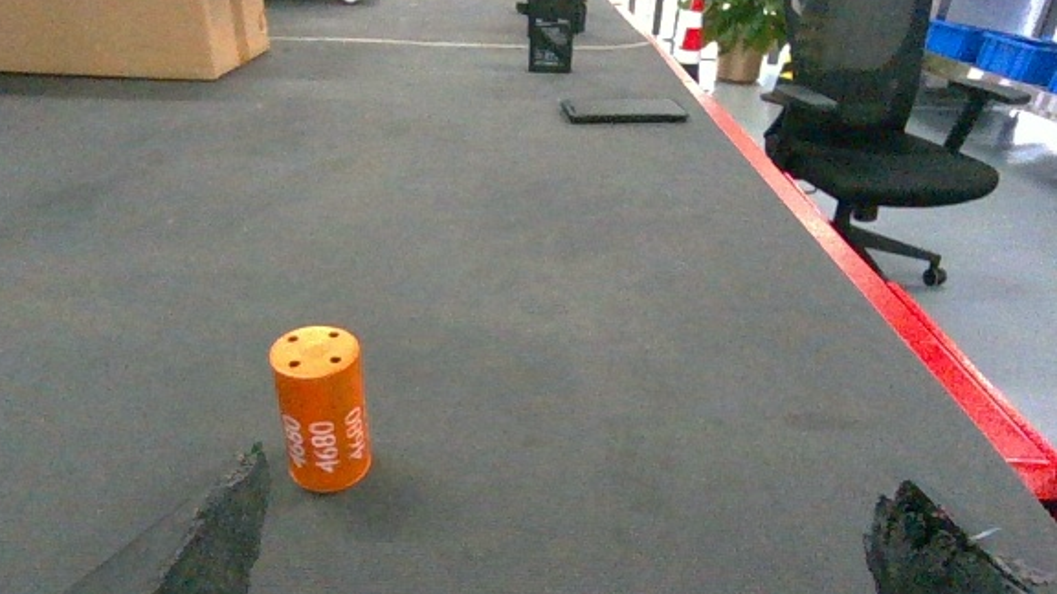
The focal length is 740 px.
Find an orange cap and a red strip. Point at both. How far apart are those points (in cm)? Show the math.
Orange cap: at (320, 406), depth: about 36.3 cm
Red strip: at (883, 308), depth: about 58.7 cm
Gap in the image plane: about 40.3 cm
Depth gap = 58.7 - 36.3 = 22.4 cm
Distance = sqrt(gap in the image plane^2 + depth gap^2) = sqrt(40.3^2 + 22.4^2) = 46.1 cm
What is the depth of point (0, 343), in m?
0.514
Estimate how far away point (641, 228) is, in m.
0.712
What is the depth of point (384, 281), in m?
0.606
